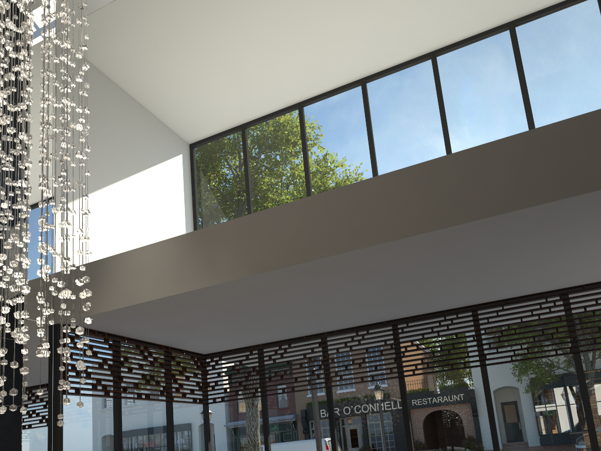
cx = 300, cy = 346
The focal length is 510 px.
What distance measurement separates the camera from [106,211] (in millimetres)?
5556

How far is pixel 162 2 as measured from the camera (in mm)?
5033

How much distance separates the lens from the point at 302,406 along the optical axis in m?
6.06

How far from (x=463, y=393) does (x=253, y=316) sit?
92.3 inches

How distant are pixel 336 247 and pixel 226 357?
334 centimetres

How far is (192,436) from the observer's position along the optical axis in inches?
248

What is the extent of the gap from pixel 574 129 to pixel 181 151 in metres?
5.45

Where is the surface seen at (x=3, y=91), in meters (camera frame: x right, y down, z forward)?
(-1.59, -1.37, 2.71)

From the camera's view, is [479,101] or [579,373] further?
[479,101]

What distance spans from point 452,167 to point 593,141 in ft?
2.65

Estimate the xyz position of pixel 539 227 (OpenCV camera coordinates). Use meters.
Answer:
(1.61, -0.81, 3.42)

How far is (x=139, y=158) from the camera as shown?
624 centimetres

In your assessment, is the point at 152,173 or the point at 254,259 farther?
the point at 152,173

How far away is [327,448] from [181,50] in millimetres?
4777

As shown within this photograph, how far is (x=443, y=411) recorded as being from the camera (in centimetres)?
538

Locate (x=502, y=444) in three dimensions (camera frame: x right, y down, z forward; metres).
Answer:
(2.03, 0.98, 5.10)

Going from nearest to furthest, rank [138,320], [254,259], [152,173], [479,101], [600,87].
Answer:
[254,259] → [138,320] → [600,87] → [479,101] → [152,173]

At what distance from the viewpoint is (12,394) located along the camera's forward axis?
3002 mm

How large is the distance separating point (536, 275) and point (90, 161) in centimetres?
467

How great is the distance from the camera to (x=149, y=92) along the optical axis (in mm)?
6248

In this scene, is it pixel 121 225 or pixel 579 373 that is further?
pixel 121 225

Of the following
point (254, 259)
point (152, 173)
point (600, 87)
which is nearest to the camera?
point (254, 259)

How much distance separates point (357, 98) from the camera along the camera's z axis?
634cm
